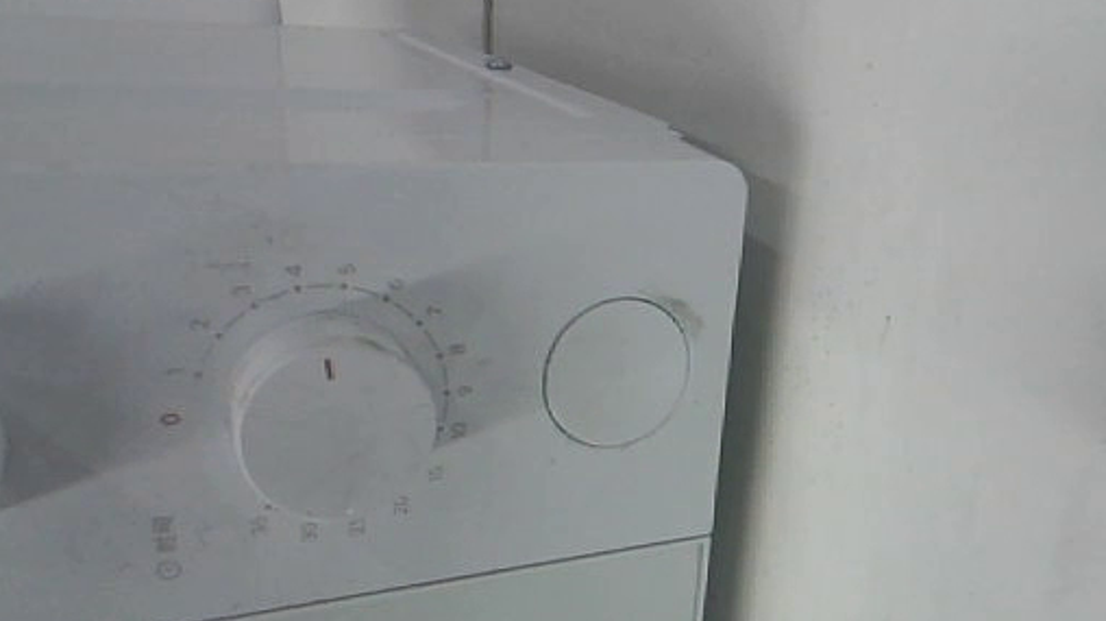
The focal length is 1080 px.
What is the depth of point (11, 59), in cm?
28.5
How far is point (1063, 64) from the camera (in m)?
0.18
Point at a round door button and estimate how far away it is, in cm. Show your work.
Pixel: (619, 375)
Endpoints: (617, 299), (617, 445)
Size in pixels = 445 - 299 = 146 px
Actual size ~ 3.4 cm
Depth = focal length * actual size / size in pixels = 1080 * 3.4 / 146 = 25.2 cm
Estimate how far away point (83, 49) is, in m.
0.32
